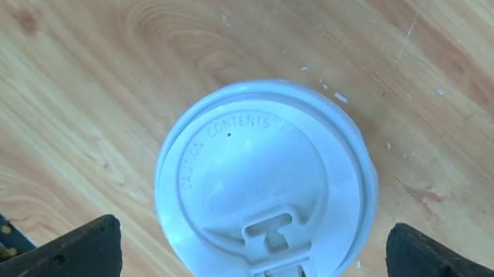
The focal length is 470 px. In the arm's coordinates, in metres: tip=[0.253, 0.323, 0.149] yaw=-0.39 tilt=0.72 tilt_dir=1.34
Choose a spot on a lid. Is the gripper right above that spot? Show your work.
Lid: pixel (267, 179)
Spot straight below the gripper: (267, 205)
Gap right in the picture ≈ 0.000 m
Gap up in the picture ≈ 0.010 m
Picture right, in the arm's axes = (cos(yaw), sin(yaw)) = (cos(-0.39), sin(-0.39)) = (0.925, -0.380)
Picture up, in the arm's axes = (-sin(yaw), cos(yaw)) = (0.380, 0.925)
Move = gap right × picture right + gap up × picture up = 0.000 × (0.925, -0.380) + 0.010 × (0.380, 0.925) = (0.004, 0.009) m
Goal = tip + move = (0.253, 0.323) + (0.004, 0.009) = (0.257, 0.332) m
Length of the move = √(0.004² + 0.009²) = 0.010 m
Lined up (within 0.02 m)? 0.010 < 0.02, so yes
